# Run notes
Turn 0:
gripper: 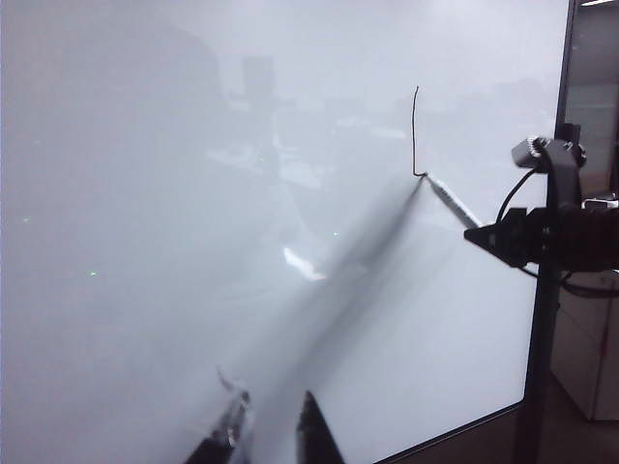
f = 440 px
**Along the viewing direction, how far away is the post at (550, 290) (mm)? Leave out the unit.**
720

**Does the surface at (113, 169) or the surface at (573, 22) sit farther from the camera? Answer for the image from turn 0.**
surface at (573, 22)

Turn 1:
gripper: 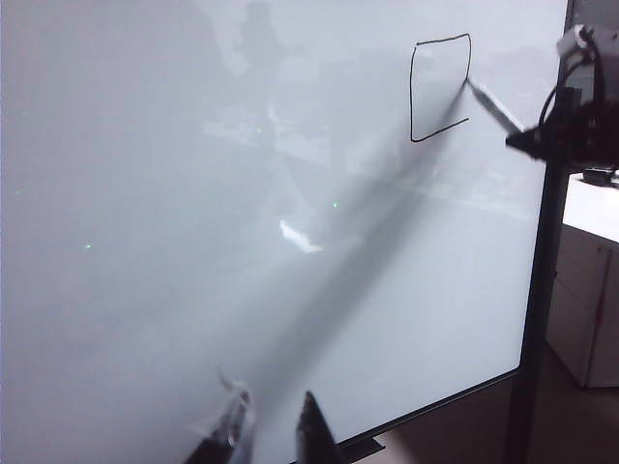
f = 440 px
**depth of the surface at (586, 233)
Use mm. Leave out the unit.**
1174

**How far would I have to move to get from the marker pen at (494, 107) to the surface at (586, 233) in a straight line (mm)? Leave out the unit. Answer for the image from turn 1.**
779

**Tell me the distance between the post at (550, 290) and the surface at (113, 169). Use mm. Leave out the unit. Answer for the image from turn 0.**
667

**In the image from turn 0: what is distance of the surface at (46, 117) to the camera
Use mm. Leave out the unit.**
356

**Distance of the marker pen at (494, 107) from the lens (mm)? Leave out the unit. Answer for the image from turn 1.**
584

